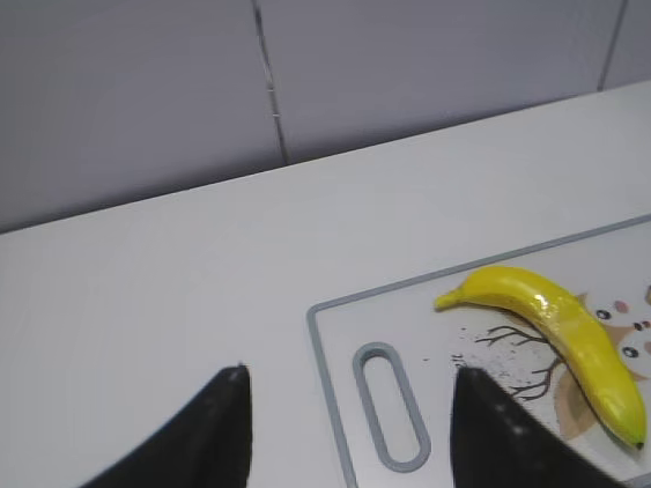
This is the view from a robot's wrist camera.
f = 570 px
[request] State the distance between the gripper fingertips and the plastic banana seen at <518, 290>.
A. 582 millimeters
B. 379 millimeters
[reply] B
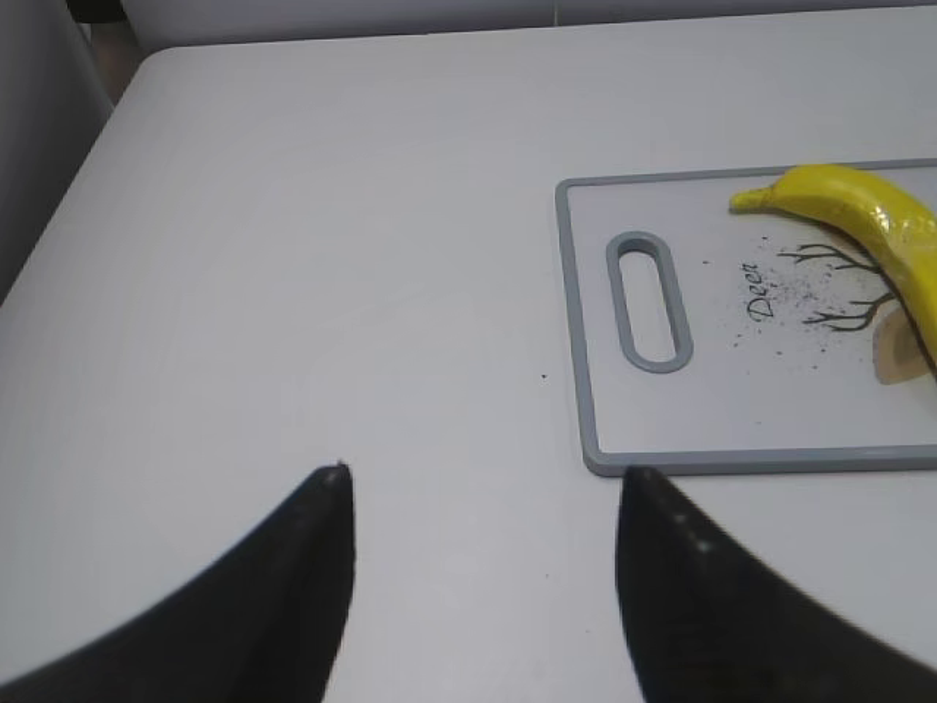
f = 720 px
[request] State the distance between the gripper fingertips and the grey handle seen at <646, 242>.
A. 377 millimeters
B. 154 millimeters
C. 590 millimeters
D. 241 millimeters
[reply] A
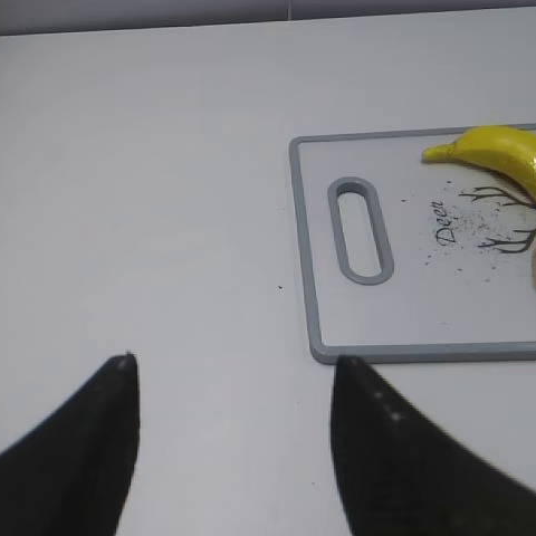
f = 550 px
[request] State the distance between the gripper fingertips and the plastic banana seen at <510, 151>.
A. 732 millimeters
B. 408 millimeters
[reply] B
